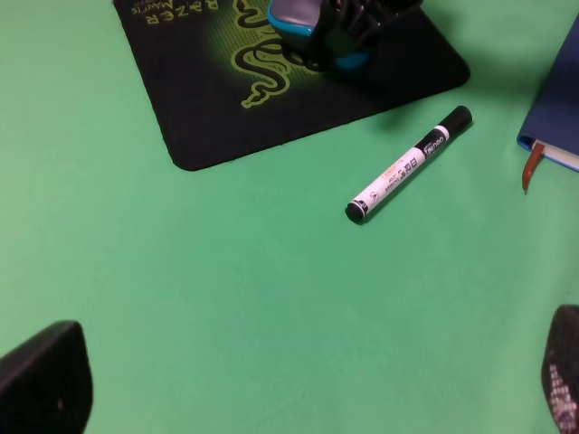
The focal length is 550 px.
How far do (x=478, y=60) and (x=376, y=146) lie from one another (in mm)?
145

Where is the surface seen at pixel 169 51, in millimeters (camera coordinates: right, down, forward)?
(-110, -150, 512)

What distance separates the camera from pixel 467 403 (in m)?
0.346

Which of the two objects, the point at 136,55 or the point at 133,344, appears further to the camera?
the point at 136,55

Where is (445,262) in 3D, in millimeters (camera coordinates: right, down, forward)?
(113, 35, 399)

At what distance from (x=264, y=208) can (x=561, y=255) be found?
0.220 metres

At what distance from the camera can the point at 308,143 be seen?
458mm

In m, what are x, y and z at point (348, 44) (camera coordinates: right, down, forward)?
(0.047, -0.132, 0.431)

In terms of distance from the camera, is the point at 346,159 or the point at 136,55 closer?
the point at 346,159

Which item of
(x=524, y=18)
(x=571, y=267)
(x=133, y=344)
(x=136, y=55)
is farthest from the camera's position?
(x=524, y=18)

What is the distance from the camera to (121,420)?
338mm

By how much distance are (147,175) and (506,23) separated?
1.222 ft

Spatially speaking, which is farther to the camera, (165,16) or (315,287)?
(165,16)

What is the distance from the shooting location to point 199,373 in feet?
1.160

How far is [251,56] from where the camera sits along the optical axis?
1.668ft

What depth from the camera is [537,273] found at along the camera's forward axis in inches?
15.55

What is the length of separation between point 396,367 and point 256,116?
23.6cm

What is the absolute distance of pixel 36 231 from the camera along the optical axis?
0.409 metres

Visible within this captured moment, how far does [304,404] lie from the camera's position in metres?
0.344

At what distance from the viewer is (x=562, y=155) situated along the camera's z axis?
0.443m

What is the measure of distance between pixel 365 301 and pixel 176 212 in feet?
0.512

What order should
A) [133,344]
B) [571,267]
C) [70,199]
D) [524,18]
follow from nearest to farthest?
[133,344] → [571,267] → [70,199] → [524,18]

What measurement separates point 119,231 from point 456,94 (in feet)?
1.012
